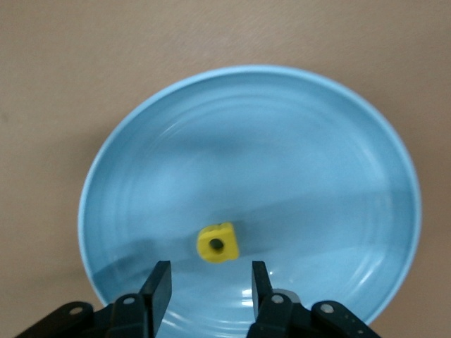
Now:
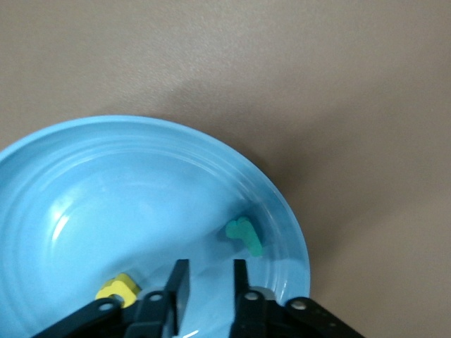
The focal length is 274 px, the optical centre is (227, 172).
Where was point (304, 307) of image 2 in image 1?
on the gripper
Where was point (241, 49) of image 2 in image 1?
[425, 59]
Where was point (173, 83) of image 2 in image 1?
[354, 66]
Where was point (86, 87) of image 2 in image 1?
[277, 38]
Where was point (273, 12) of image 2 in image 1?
out of view
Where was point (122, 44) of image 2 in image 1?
[328, 12]
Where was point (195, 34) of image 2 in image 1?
[395, 30]
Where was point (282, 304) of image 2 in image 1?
on the gripper
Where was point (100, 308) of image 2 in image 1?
on the gripper
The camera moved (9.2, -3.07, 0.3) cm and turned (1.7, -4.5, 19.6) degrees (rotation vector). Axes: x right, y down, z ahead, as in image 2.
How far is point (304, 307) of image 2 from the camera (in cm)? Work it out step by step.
Match in image 1: it moves with the camera, so can't triangulate
Depth ≈ 10.6 cm
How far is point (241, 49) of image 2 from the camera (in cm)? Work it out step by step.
Match in image 1: (425, 59)
Lens distortion: small
Corrected for the turn = (425, 59) rotated by (-1.7, 4.5, -19.6) degrees = (404, -3)
Disparity in x = 404 − 241 = 163 px
Pixels from centre = 404 − 227 = 177 px
Depth = (focal length × move right − pixels from centre × move ahead) ÷ disparity = (274 × 9.2 − 177 × 0.3) ÷ 163 = (2520.8 − 53.1) ÷ 163 = 2467.7 ÷ 163 = 15.1 cm
